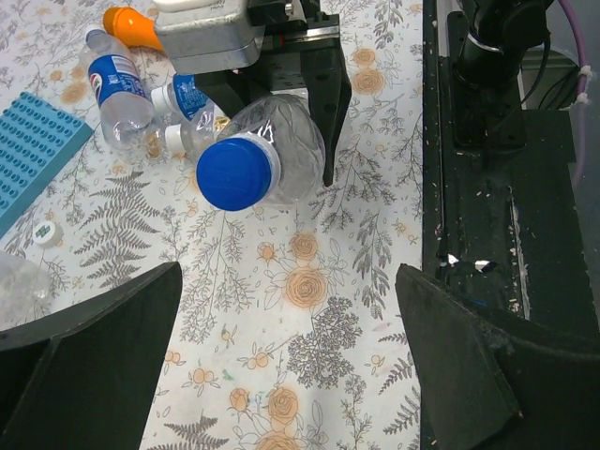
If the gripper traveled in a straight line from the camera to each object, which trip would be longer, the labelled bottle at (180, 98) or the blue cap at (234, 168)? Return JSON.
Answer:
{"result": "the labelled bottle"}
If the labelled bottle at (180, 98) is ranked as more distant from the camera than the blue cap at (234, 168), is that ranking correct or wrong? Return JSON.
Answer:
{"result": "correct"}
